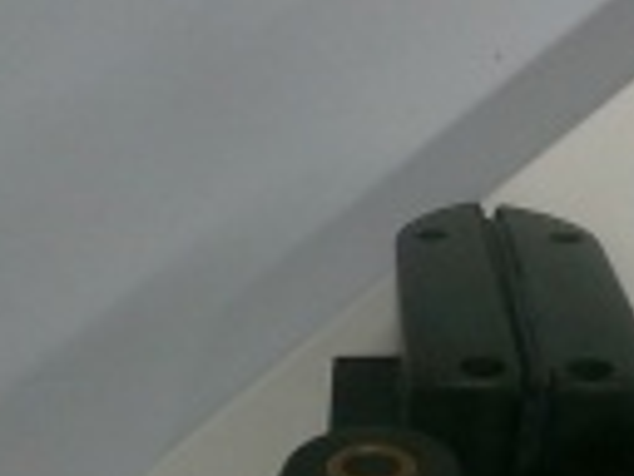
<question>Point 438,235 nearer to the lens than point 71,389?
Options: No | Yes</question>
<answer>Yes</answer>
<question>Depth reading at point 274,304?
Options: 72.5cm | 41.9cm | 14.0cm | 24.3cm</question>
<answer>14.0cm</answer>
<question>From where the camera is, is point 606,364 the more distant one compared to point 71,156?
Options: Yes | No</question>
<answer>No</answer>
